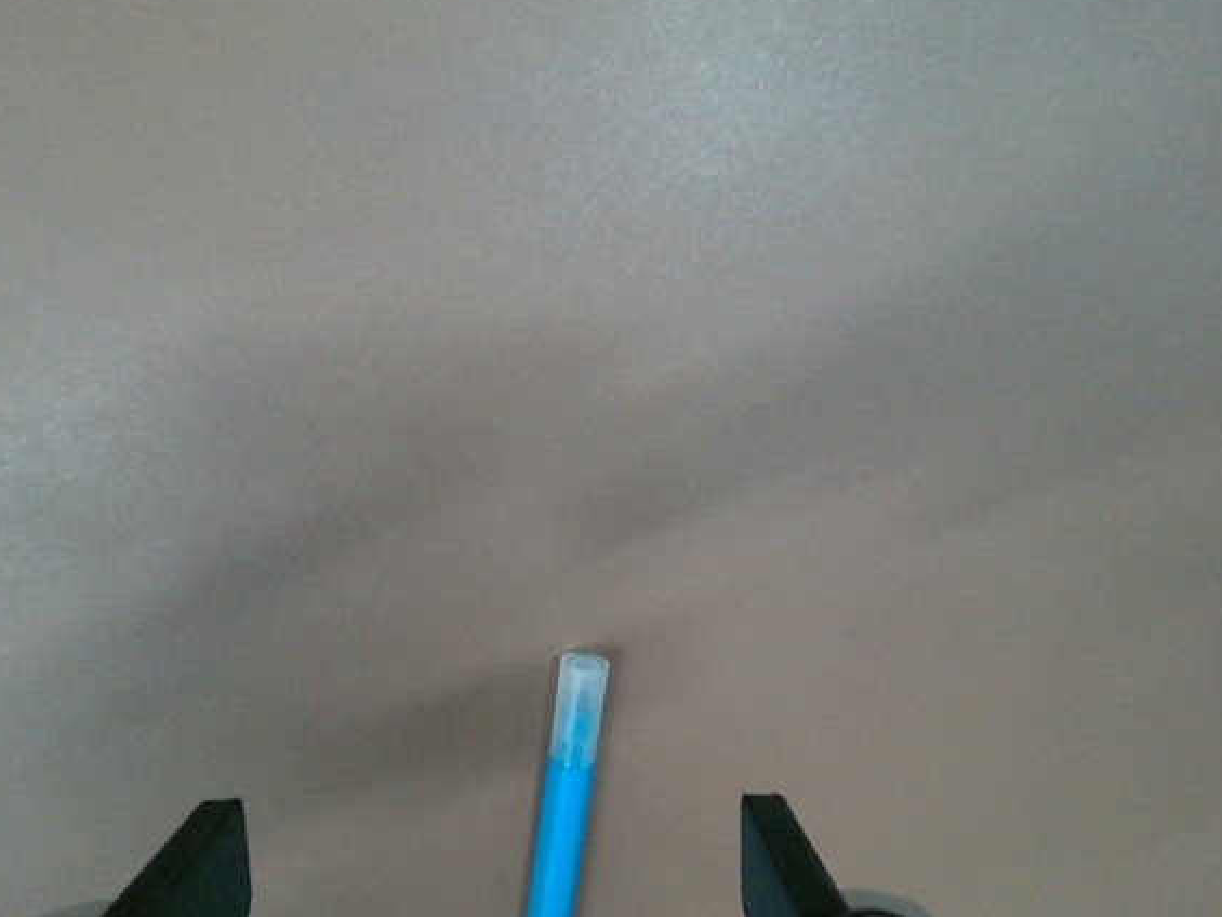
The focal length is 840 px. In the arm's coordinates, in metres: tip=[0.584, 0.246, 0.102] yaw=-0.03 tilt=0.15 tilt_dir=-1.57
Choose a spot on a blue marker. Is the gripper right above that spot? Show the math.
Blue marker: pixel (580, 688)
Where the gripper would land: (511, 605)
Error right in the picture ~ 0.022 m
Error up in the picture ~ -0.025 m
Picture right, in the arm's axes = (cos(yaw), sin(yaw)) = (cos(-0.03), sin(-0.03)) = (1.000, -0.030)
Picture up, in the arm's axes = (-sin(yaw), cos(yaw)) = (0.030, 1.000)
Move = error right * picture right + error up * picture up = 0.022 * (1.000, -0.030) + (-0.025) * (0.030, 1.000) = (0.021, -0.026) m
New position = tip + move = (0.584, 0.246) + (0.021, -0.026) = (0.605, 0.220) m
Distance to move = sqrt(0.021**2 + (-0.026)**2) = 0.033 m
Lined up (within 0.02 m)? 0.033 >= 0.02, so no
